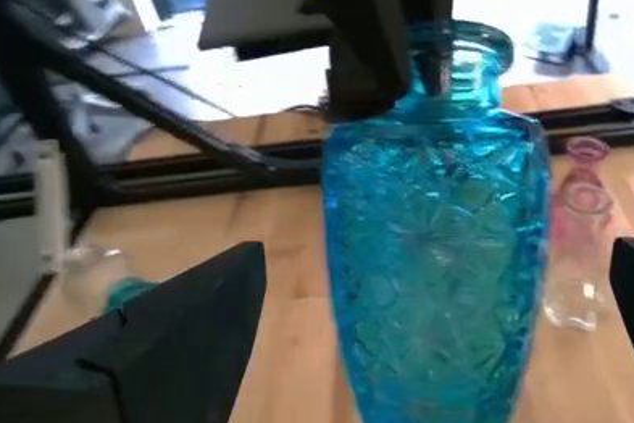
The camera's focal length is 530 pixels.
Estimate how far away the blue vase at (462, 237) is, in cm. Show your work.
Physical span ≈ 6.5 cm
Opposite edges: (326, 237), (547, 237)
Span in the image = 547 - 326 = 221 px
Distance from the camera = focal length · physical span / span in the image = 530 · 6.5 / 221 = 15.6 cm
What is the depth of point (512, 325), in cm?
15.1
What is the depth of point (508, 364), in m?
0.153
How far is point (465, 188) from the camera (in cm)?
14.5
